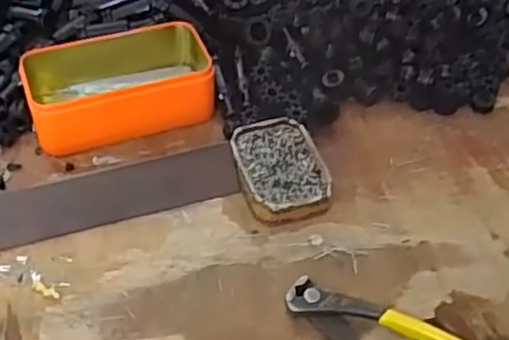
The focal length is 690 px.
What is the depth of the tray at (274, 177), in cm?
52.0
